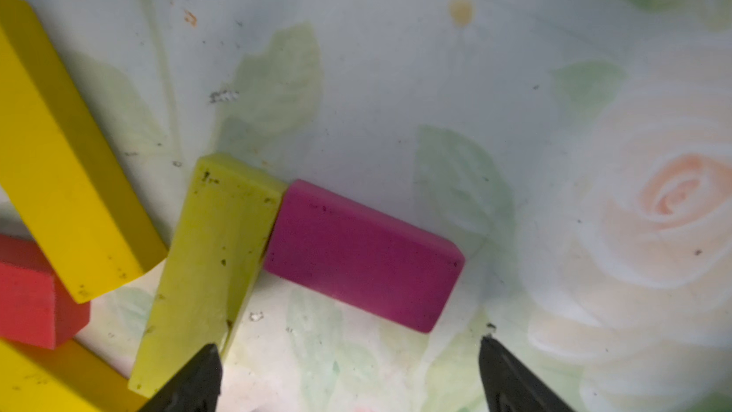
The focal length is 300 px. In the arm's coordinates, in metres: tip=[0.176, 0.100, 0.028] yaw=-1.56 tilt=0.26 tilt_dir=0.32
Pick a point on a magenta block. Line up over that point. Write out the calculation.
Magenta block: at (361, 256)
Where the gripper would land: (346, 309)
Error right in the image ≈ 0.006 m
Error up in the image ≈ 0.028 m
Image right, in the arm's axes = (cos(yaw), sin(yaw)) = (cos(-1.56), sin(-1.56)) = (0.011, -1.000)
Image up, in the arm's axes = (-sin(yaw), cos(yaw)) = (1.000, 0.011)
Move = error right · image right + error up · image up = 0.006 · (0.011, -1.000) + 0.028 · (1.000, 0.011) = (0.028, -0.006) m
New position = tip + move = (0.176, 0.100) + (0.028, -0.006) = (0.204, 0.094) m
Length of the move = √(0.028² + (-0.006)²) = 0.029 m
Lined up before the move (within 0.02 m)? 0.029 ≥ 0.02, so no
